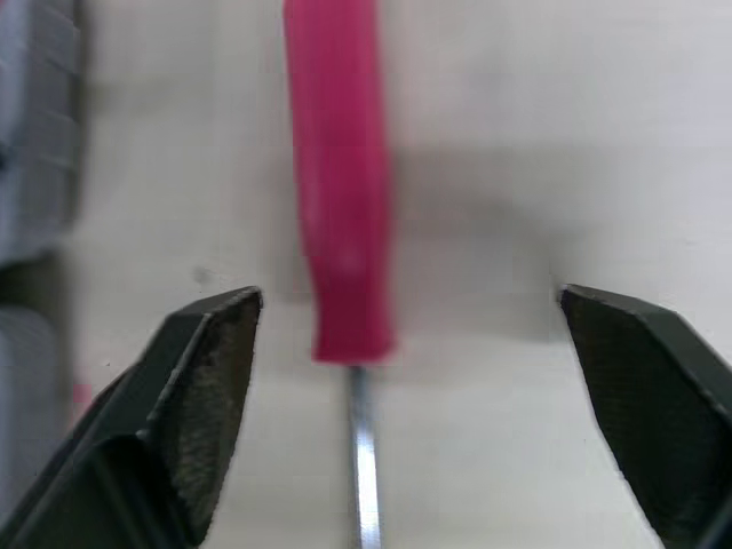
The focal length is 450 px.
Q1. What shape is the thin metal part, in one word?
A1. Cylindrical

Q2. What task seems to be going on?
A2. Picking up a screwdriver

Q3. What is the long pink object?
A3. It looks like a screwdriver with a metal shaft.

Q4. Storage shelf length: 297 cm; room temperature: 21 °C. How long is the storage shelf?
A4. 297 cm

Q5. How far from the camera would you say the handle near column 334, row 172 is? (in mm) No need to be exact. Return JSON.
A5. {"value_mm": 91}

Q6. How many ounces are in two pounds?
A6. 32 ounces

